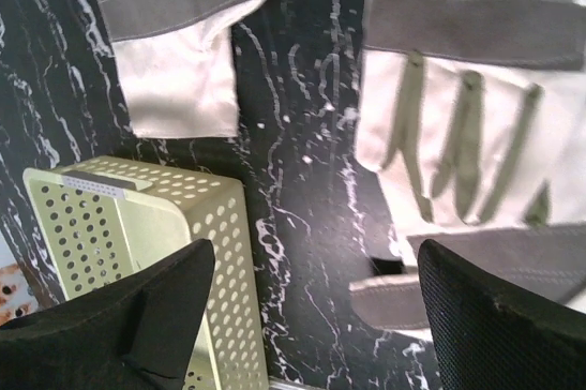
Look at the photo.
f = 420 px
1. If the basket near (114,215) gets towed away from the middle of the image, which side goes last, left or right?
Right.
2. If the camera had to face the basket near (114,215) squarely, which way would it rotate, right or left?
Left.
